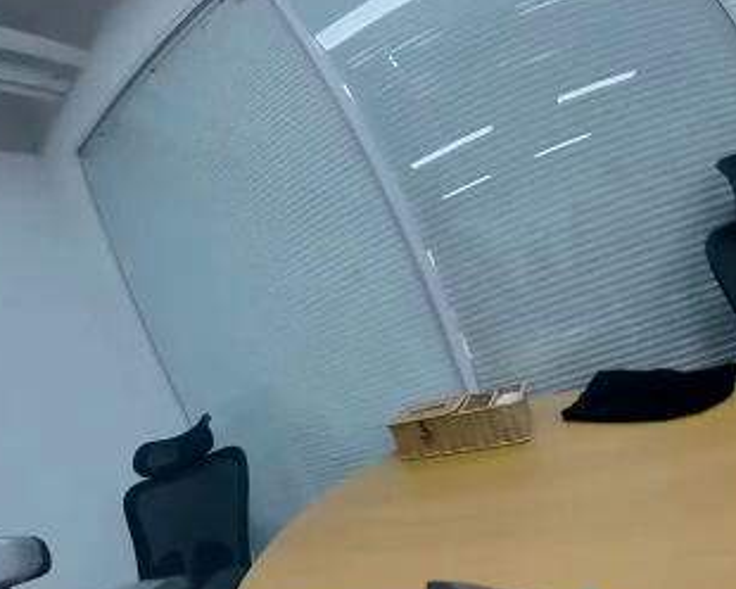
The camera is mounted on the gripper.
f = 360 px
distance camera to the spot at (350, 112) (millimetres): 971
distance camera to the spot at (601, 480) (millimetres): 434
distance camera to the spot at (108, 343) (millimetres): 1140
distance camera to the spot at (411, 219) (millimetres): 947
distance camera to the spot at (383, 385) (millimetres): 998
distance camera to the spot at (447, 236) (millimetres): 926
